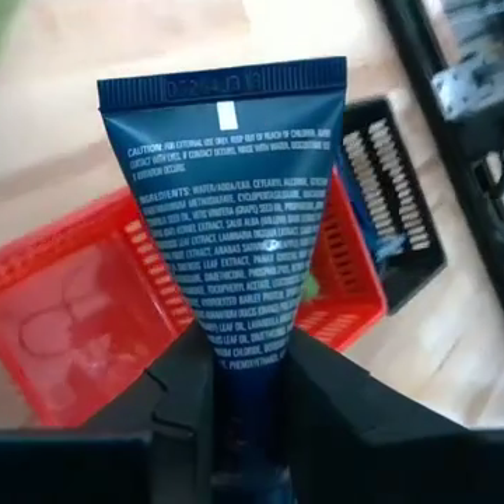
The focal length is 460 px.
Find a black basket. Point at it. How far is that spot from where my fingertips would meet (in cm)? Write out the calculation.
Where the fingertips would meet: at (243, 335), depth ~ 11.0 cm
Black basket: at (375, 153), depth ~ 39.6 cm
Ahead = object depth - fingertip depth = 39.6 - 11.0 = 28.6 cm
Right of the fingertips ~ 14.3 cm
Down from the fingertips ~ -10.9 cm
Distance = sqrt(ahead**2 + right**2 + down**2) = sqrt(28.6**2 + 14.3**2 + (-10.9)**2) = 33.8 cm
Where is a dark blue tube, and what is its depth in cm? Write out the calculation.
Position in the image: (223, 135)
Edges: (221, 69), (259, 446)
Apparent span = sqrt((259 - 221)**2 + (446 - 69)**2) = 379 px
Actual span ~ 7.1 cm
Distance from the camera = focal length * actual span / apparent span = 460 * 7.1 / 379 = 8.6 cm
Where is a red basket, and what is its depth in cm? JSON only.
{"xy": [74, 300], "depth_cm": 24.7}
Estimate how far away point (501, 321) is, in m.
0.551
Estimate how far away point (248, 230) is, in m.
0.082
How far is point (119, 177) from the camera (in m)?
0.279
